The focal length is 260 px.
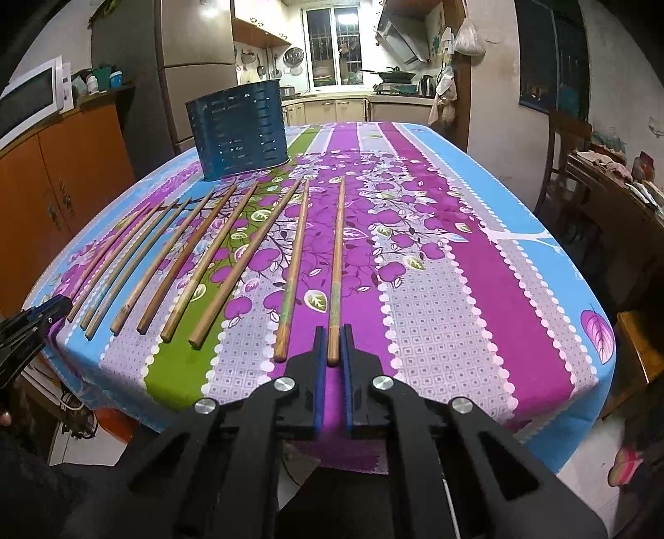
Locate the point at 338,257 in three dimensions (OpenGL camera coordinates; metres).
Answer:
(0.004, 0.012, -0.182)

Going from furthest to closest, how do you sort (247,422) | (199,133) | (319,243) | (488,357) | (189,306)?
(199,133) → (319,243) → (189,306) → (488,357) → (247,422)

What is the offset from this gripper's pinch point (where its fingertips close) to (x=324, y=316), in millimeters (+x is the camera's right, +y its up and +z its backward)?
(-6, 12, -16)

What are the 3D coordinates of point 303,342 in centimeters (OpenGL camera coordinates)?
(-1.6, -3.6, -13.3)

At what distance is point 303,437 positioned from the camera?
0.065m

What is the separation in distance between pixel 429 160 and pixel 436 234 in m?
0.221

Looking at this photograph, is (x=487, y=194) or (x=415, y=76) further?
(x=415, y=76)

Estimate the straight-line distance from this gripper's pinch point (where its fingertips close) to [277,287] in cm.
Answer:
6.0

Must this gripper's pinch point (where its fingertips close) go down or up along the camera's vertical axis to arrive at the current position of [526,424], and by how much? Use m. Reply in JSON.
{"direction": "down", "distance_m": 0.046}

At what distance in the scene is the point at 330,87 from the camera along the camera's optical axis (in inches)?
112.17

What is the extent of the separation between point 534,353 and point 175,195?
1.530 feet

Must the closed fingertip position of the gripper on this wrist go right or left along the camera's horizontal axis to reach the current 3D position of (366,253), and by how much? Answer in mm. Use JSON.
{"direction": "right", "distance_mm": 23}

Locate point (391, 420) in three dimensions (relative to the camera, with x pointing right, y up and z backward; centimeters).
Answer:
(1.7, -4.3, -6.5)

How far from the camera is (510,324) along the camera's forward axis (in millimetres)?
126

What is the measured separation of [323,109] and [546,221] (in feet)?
8.814

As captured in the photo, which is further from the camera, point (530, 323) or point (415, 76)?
point (415, 76)

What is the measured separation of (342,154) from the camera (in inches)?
15.29

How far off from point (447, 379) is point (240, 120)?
15.11 inches

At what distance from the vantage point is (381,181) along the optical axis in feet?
0.946

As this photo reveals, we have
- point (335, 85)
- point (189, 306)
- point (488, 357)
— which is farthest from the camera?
point (335, 85)

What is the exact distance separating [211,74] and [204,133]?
988mm

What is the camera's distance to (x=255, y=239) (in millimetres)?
201

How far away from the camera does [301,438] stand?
0.065 metres

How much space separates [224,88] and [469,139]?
1406 millimetres

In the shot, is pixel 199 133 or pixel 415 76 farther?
pixel 415 76

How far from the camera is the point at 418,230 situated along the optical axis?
0.672ft

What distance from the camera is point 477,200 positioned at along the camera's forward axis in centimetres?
24.5
